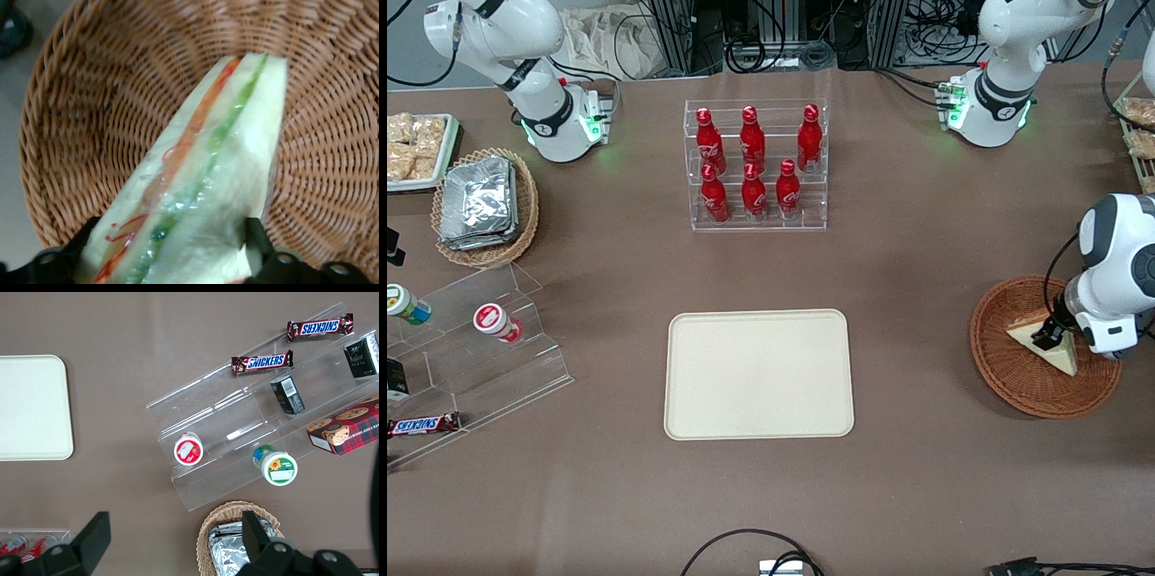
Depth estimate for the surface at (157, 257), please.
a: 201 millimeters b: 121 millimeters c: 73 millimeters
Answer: b
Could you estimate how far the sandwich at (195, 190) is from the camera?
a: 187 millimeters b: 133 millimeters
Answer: b
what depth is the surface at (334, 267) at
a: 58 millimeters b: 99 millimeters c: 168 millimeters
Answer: b
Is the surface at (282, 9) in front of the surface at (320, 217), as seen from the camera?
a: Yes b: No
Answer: a
